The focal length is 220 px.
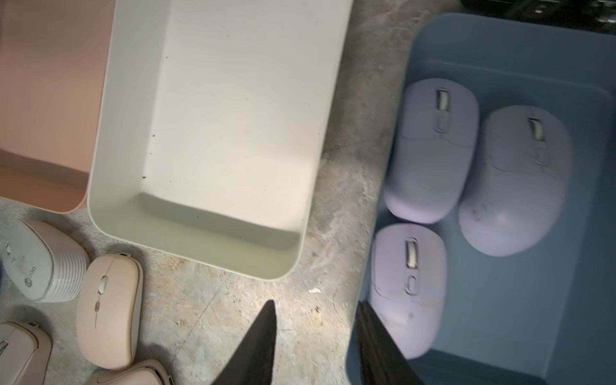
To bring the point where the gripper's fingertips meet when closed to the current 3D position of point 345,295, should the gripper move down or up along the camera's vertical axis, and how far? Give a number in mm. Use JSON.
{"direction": "down", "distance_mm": 41}

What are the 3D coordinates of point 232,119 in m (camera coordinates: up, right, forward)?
(0.064, -0.077, 0.207)

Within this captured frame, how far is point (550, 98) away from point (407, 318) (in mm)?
205

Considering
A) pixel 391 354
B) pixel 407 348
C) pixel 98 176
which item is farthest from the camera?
pixel 98 176

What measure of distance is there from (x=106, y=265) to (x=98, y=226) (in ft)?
0.174

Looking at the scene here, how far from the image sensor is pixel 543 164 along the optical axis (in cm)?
15.0

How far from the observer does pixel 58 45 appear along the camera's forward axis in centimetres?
22.4

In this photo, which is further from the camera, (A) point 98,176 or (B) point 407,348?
(A) point 98,176

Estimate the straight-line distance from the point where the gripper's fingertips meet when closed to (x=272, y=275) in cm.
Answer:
8.5

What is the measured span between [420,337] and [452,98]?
0.550 ft

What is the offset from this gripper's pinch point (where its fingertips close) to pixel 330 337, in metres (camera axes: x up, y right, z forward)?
(-0.081, 0.017, 0.113)

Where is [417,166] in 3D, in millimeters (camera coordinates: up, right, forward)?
(16, 78, 161)

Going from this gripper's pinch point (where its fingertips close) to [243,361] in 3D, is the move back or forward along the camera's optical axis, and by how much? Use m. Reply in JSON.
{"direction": "back", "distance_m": 0.032}

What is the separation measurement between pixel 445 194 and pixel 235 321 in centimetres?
22.0

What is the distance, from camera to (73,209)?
0.601 feet

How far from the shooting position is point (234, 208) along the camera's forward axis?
211mm

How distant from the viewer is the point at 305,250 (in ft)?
0.676

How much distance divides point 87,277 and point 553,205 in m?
0.401

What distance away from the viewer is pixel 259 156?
206 millimetres

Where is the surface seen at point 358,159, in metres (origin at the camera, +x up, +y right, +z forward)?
(0.026, 0.042, 0.197)

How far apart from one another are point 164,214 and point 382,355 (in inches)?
9.11

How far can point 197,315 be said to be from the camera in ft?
0.729

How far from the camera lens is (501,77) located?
0.181 meters

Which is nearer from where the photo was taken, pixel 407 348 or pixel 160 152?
pixel 407 348

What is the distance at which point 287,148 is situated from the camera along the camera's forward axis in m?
0.203

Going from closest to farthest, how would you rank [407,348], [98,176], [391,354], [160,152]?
[391,354] < [407,348] < [98,176] < [160,152]
